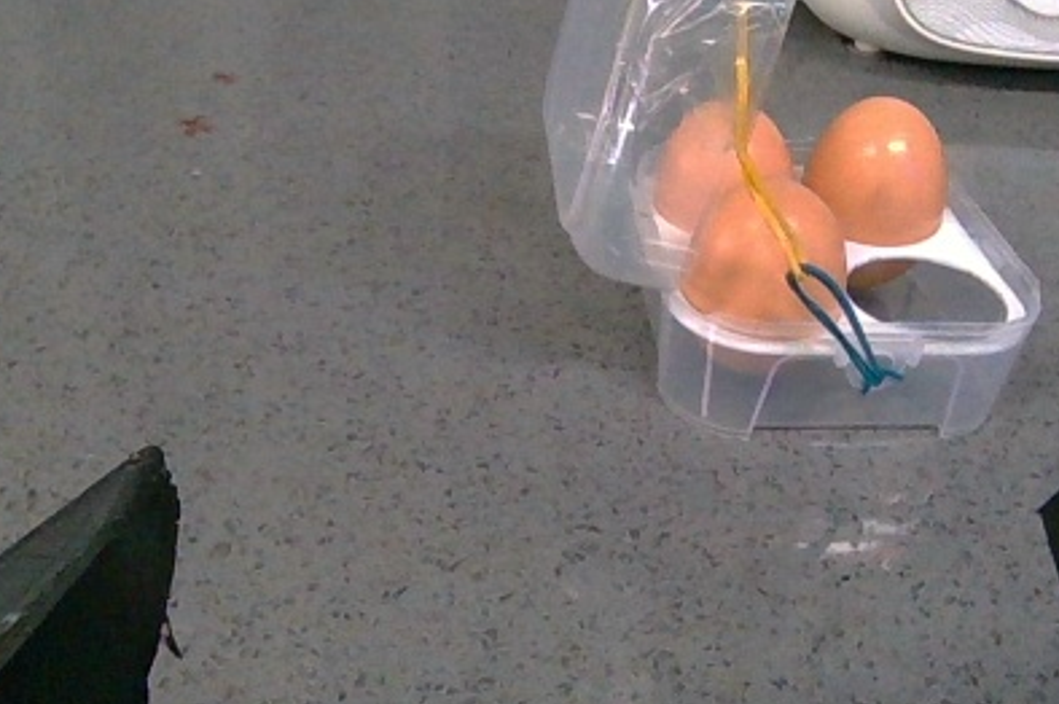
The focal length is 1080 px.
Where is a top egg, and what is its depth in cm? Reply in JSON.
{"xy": [880, 167], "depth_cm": 29.6}
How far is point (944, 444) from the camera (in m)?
0.28
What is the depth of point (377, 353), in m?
0.30
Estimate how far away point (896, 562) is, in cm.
24.3
